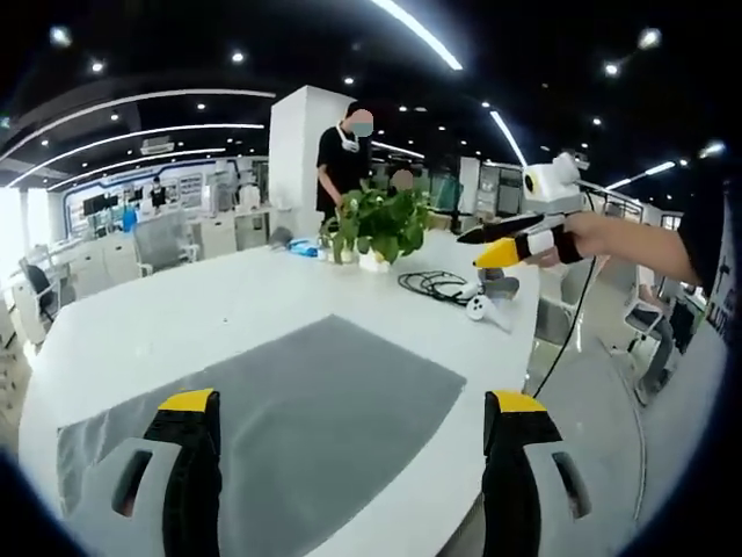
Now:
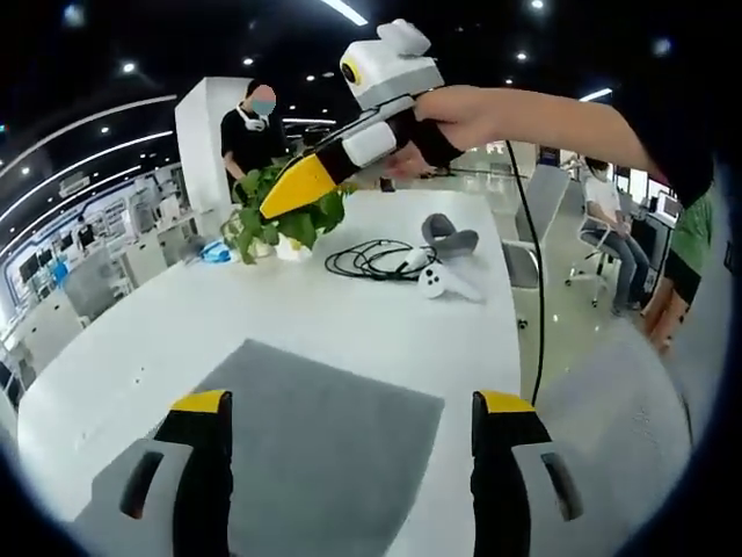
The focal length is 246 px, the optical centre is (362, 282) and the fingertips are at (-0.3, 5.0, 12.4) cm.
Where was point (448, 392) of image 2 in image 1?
[470, 376]
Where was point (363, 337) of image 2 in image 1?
[419, 331]
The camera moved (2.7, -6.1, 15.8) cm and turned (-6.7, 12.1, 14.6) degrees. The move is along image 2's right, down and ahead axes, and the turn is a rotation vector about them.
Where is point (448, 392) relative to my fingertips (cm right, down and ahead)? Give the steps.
Same point in image 1: (470, 376)
Lens distortion: large, but it has little effect on this depth
Without the rotation = (470, 376) rotated by (6.7, -12.1, -14.6) degrees = (425, 318)
Parallax in y = 318 − 392 = -74 px
Pixels from centre = 318 − 282 = 36 px
Depth = (focal length × move down − pixels from centre × move ahead) ÷ parallax = (246 × (-6.1) − 36 × 15.8) ÷ (-74) = (-1500.6 − 568.8) ÷ (-74) = -2069.4 ÷ (-74) = 28.0 cm
Right of the camera ≈ 11.1 cm
Down from the camera ≈ 14.1 cm
From the fingertips = (right, down, depth) − fingertips = (11.1, 14.1, 28.0) − (-0.3, 5.0, 12.4) = (11.4, 9.1, 15.6) cm
Between the fingers? no
